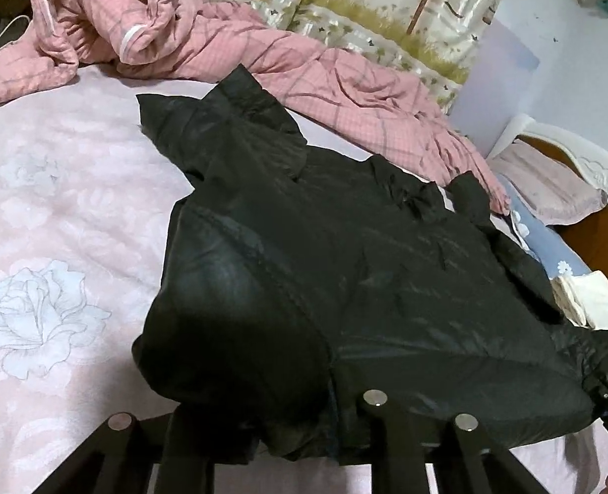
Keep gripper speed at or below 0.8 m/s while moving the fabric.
Q1. At what distance from the camera does the pink quilt at x=290, y=59 appear, in mm? Return JSON.
A1. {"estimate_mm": 627}

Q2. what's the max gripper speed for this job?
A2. The max gripper speed is 0.8 m/s.

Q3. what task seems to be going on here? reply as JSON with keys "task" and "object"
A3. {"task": "handling or folding clothing", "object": "black garment"}

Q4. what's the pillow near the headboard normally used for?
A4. It supports a person's head while they sleep or rest.

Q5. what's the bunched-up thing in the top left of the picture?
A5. A pink checked quilt

